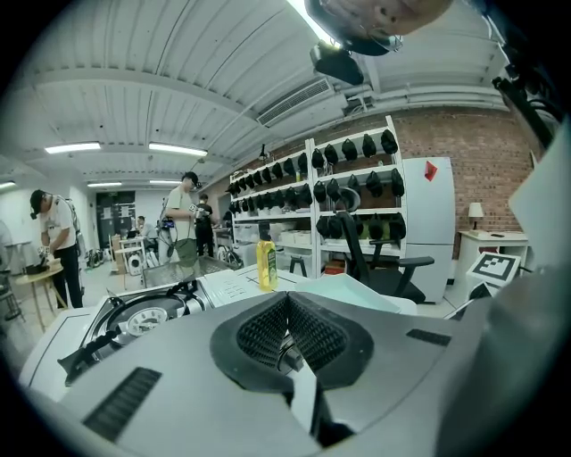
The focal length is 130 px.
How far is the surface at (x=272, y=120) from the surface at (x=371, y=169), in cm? Best guess: 186.4 cm.
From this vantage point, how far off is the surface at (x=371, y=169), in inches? I'd estimate 48.5 in.
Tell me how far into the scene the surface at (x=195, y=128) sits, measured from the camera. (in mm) Approximately 2174 mm.
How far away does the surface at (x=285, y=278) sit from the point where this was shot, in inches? Maybe 18.1 in.
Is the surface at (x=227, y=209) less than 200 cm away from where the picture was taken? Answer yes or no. No.
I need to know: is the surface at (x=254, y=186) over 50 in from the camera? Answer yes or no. Yes.
